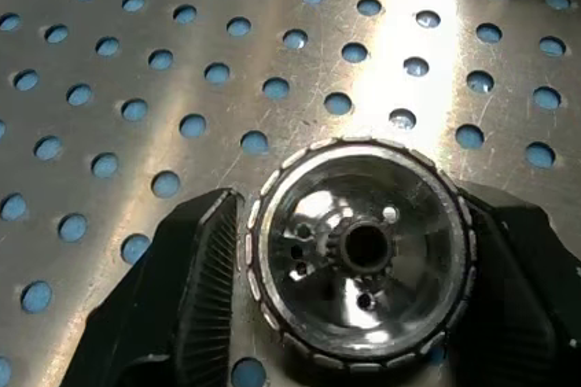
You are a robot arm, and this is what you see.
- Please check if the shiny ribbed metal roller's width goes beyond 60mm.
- no
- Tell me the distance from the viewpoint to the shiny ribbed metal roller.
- 93mm
